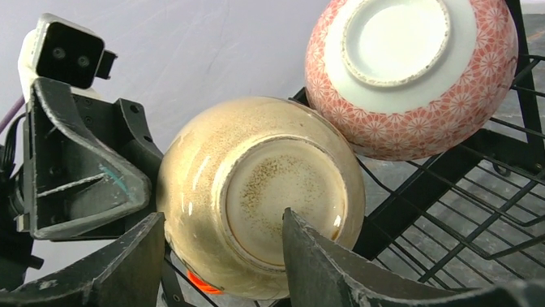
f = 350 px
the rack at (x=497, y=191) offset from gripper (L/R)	0.278m right.
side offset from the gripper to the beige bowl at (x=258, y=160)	0.015m right.
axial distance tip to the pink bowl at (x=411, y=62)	0.064m.
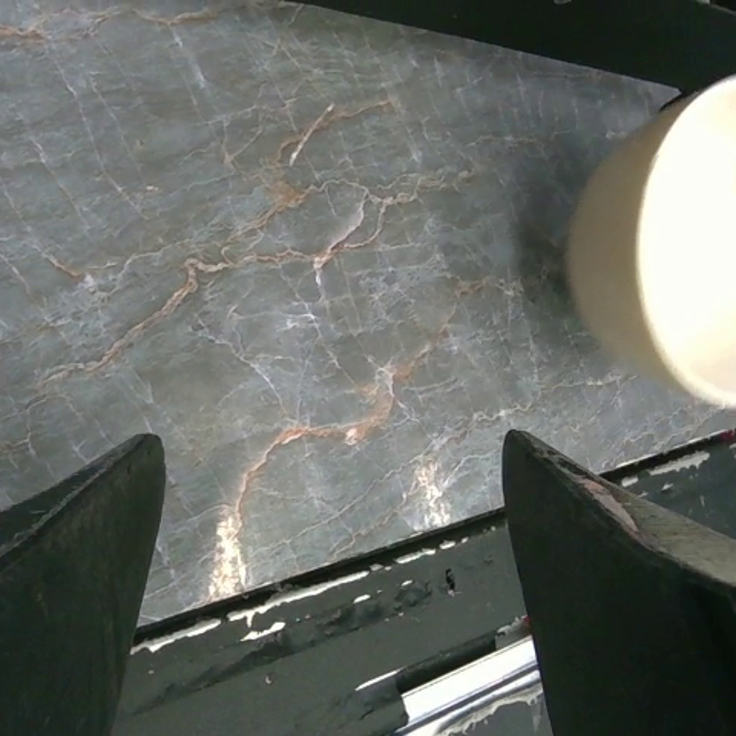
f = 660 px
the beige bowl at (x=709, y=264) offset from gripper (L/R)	0.158m right.
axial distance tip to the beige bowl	0.128m.
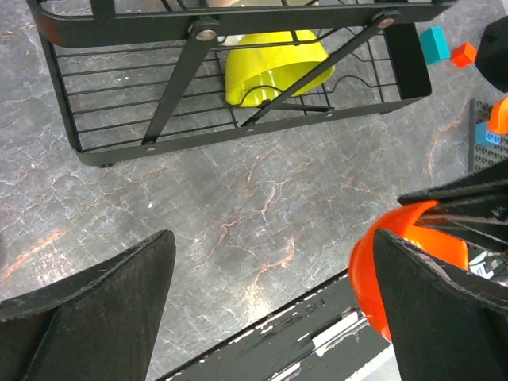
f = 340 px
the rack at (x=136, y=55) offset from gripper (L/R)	0.141m left.
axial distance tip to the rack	0.253m.
